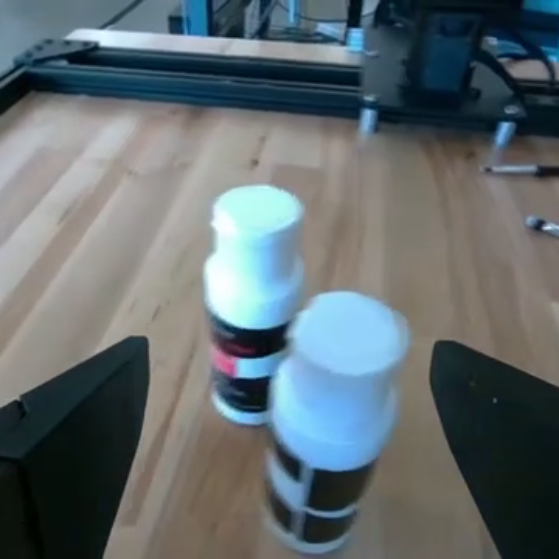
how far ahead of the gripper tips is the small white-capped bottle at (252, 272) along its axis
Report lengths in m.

0.052 meters.

